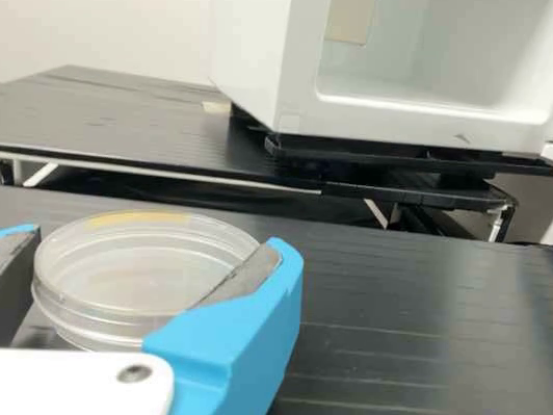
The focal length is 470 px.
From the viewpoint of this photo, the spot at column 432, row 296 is 23.2 cm away.
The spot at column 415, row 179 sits 46.0 cm from the camera.
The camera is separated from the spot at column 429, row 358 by 18.6 cm.
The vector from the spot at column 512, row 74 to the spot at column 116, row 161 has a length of 39.7 cm.
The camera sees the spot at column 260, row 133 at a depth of 58.1 cm.
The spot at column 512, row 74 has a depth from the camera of 47.8 cm.
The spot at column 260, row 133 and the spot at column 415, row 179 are 20.8 cm apart.
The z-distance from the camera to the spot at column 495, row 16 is 50.3 cm.
